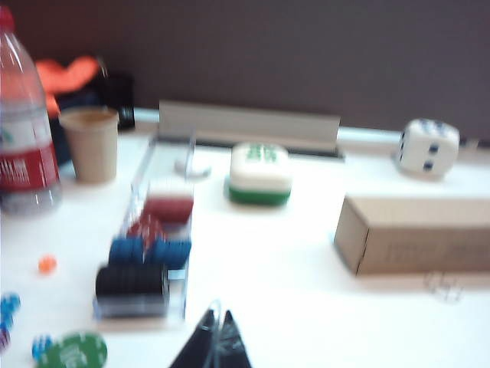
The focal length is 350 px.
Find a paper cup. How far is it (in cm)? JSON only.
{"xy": [90, 126], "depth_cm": 44.9}
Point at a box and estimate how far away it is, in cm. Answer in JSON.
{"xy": [385, 235], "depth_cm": 35.1}
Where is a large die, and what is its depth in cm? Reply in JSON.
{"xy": [429, 142], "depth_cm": 59.3}
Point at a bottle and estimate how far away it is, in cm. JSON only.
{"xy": [29, 179], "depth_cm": 39.3}
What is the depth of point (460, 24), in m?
0.657
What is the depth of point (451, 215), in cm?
37.7
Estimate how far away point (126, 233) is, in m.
0.381
